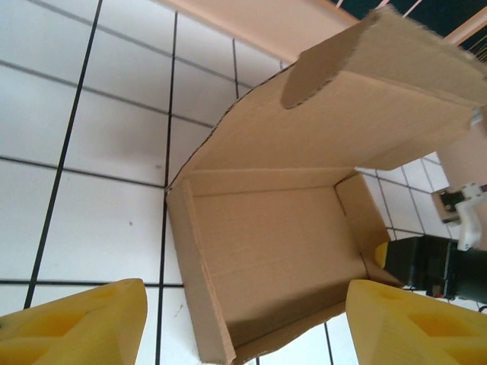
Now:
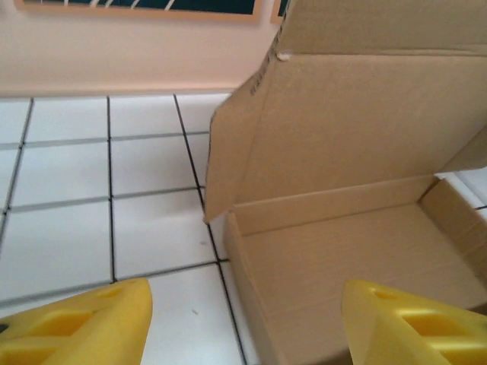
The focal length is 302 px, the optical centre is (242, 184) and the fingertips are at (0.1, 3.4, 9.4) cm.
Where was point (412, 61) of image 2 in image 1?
[394, 90]
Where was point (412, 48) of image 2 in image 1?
[403, 81]
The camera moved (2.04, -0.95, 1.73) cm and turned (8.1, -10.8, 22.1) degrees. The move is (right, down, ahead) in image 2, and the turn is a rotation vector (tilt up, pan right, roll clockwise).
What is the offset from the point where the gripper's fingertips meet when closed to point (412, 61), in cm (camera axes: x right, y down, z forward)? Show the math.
In image 1: (394, 90)
Lens distortion: small
Corrected for the turn = (394, 90) rotated by (-8.1, 10.8, -22.1) degrees = (419, 63)
Shift in x = 419 − 412 = 7 px, too small to triangulate
Estimated depth ≈ 20.5 cm
Right of the camera ≈ 11.7 cm
Down from the camera ≈ -8.4 cm
Offset = (right, down, depth) − fingertips = (11.7, -8.4, 20.5) − (0.1, 3.4, 9.4) = (11.6, -11.8, 11.1) cm
Between the fingers? no
